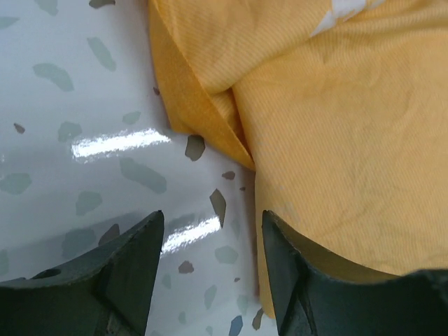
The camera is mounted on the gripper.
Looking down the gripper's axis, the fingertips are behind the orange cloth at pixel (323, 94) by 0.082 m.
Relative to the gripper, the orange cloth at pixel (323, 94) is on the right.
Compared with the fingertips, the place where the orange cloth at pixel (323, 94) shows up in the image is higher.
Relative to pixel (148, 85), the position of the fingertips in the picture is lower.
